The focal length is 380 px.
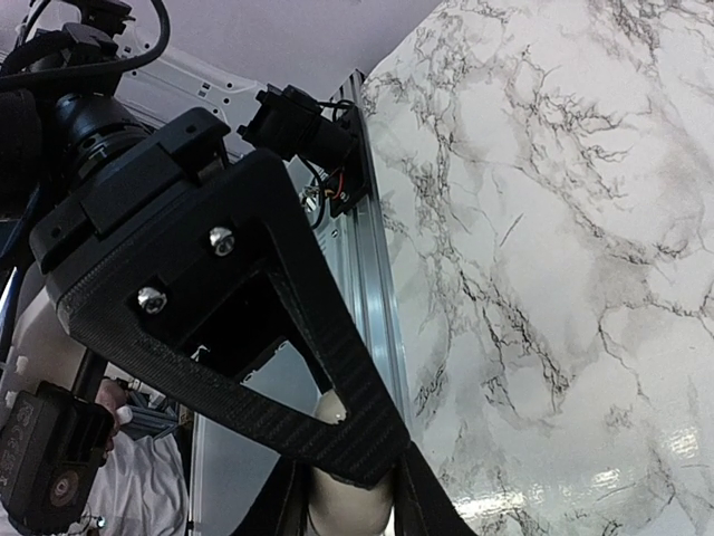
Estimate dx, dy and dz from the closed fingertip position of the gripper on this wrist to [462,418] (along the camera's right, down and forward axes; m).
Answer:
(0.076, 0.050, 0.143)

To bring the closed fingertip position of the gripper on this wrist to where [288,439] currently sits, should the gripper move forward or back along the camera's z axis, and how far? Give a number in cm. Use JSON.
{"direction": "back", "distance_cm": 2.1}

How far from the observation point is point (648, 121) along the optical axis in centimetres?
18.5

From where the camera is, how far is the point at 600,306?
186 mm

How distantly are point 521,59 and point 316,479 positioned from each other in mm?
369

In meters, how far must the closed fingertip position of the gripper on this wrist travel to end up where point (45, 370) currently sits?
0.101

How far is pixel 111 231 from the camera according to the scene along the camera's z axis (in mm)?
78

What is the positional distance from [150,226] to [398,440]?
71 millimetres

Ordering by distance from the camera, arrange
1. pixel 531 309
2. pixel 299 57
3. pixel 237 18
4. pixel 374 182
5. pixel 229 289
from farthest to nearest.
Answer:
pixel 299 57 > pixel 237 18 > pixel 374 182 > pixel 531 309 > pixel 229 289

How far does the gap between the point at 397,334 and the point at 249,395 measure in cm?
25.5

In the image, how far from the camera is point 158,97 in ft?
1.316

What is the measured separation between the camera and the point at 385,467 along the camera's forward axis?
74 millimetres

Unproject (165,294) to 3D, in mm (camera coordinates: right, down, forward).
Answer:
(-39, 6, 77)

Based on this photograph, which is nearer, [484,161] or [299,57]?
[484,161]

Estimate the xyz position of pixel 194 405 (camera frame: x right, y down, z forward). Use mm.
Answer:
(-31, 28, 70)

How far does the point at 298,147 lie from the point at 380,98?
14.6cm

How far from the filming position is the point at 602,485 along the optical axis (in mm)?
146

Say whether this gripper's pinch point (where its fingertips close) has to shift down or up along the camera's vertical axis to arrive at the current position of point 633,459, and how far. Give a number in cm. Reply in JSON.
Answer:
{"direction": "down", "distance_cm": 4.6}

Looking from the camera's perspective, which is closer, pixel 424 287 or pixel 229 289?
pixel 229 289

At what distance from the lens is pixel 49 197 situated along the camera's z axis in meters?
0.120

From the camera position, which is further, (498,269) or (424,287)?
(424,287)

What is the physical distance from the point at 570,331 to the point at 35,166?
27.5 cm

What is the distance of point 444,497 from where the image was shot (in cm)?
6.6

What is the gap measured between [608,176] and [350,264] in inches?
10.90

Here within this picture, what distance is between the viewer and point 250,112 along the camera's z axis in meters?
0.413

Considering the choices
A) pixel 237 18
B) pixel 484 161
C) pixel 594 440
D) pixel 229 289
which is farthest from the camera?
pixel 237 18

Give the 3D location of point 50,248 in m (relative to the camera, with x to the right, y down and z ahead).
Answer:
(-0.071, -0.004, 0.073)
